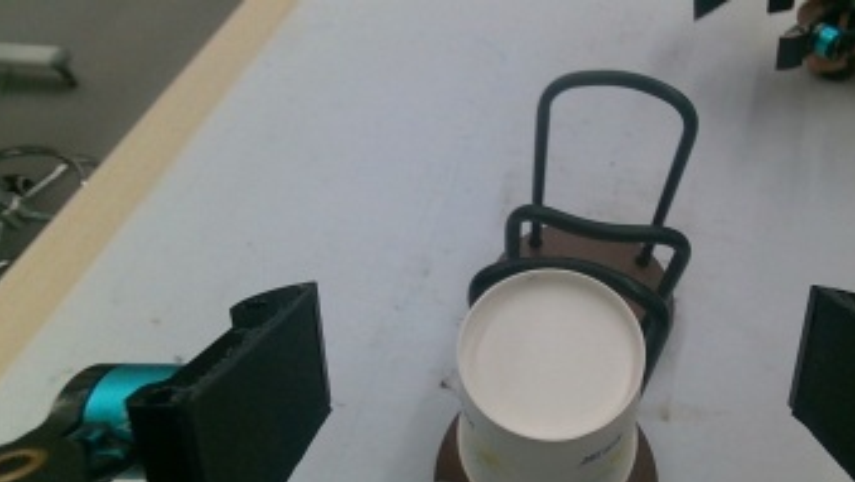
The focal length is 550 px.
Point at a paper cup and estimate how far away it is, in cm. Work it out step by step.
Pixel: (551, 354)
Opposite edges: (462, 401), (636, 401)
Apparent size = 636 - 462 = 174 px
True size ~ 4.9 cm
Depth = focal length * true size / apparent size = 550 * 4.9 / 174 = 15.5 cm
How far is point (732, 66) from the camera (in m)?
0.430
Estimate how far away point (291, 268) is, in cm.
34.1
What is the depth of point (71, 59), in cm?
143.4
